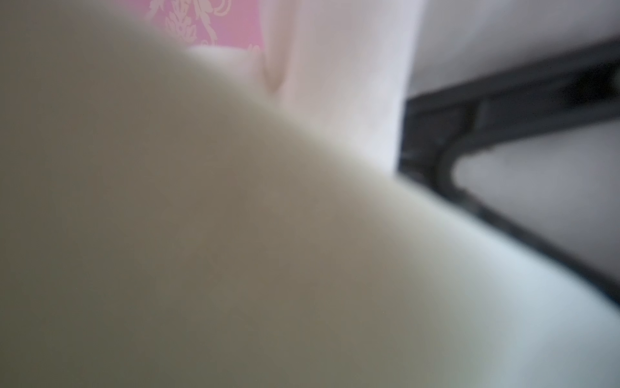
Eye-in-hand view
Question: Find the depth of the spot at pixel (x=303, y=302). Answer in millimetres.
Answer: about 92 millimetres

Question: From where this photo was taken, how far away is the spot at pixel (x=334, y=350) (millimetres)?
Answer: about 88 millimetres

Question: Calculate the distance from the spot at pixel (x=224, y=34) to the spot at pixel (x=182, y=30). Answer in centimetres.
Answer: about 7.7 centimetres

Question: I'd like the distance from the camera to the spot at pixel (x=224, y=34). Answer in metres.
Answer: about 0.368 metres

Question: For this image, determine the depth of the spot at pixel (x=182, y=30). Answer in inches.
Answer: about 14.8 inches

